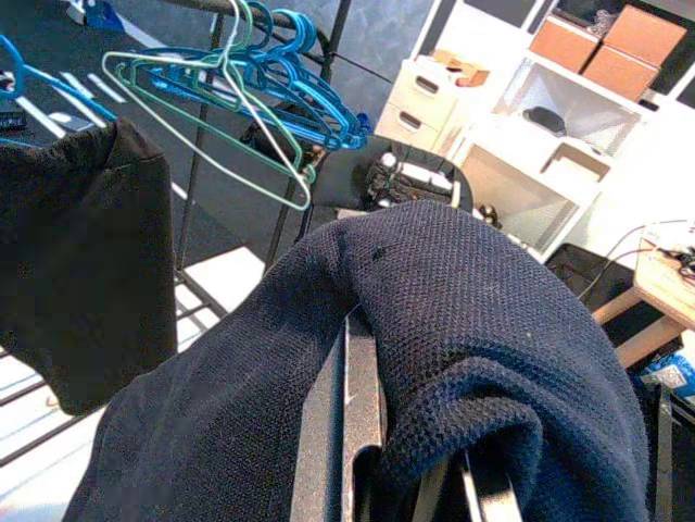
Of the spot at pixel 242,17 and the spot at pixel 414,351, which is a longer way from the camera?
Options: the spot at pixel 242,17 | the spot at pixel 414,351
the spot at pixel 242,17
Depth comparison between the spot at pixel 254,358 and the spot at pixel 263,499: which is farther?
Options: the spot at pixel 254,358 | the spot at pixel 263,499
the spot at pixel 254,358
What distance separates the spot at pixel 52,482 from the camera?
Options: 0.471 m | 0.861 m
0.861 m
